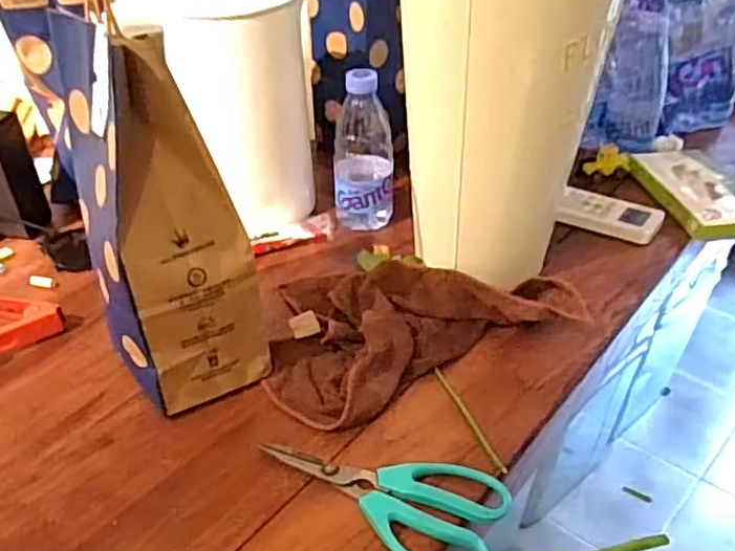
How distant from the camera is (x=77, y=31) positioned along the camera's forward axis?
18.62 inches

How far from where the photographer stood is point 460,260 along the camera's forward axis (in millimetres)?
655

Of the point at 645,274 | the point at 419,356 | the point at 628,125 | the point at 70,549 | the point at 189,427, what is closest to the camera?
the point at 70,549

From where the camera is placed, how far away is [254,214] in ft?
2.424

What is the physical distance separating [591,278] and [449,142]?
0.722 feet

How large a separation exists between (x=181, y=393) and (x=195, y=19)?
353 millimetres

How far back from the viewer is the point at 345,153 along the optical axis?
2.462 feet

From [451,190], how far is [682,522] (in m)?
1.109

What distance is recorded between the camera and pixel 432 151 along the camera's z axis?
632mm

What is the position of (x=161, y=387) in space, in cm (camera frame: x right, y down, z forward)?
(-16.0, 8.8, 51.6)

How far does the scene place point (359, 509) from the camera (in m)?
0.457

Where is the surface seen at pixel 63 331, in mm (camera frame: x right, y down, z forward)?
(-285, 55, 626)

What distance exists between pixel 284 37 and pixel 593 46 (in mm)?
293

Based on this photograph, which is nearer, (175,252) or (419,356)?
(175,252)

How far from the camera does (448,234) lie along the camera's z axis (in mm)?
658

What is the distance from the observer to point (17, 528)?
44.9 centimetres

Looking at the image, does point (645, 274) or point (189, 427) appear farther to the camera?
point (645, 274)

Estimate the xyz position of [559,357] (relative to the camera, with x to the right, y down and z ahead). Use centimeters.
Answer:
(16.4, 7.5, 59.5)

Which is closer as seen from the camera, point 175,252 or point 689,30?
point 175,252

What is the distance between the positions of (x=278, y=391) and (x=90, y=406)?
156 millimetres

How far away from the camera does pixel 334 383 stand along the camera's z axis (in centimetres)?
55.6

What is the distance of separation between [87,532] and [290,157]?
0.447 metres

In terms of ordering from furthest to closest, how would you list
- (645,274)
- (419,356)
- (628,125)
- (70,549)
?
(628,125) > (645,274) > (419,356) > (70,549)
